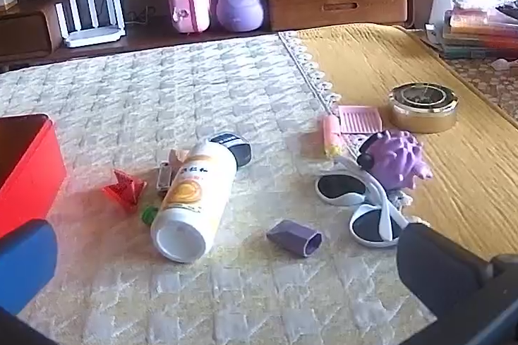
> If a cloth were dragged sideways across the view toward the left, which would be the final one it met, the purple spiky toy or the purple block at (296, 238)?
The purple block
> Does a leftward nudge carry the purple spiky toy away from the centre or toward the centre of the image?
Toward the centre
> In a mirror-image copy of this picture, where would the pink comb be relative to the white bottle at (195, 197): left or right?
Left
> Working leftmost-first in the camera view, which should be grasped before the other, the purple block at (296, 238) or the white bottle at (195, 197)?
The white bottle
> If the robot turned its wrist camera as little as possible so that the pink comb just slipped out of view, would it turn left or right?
Left
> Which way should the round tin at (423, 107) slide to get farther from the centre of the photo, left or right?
Right
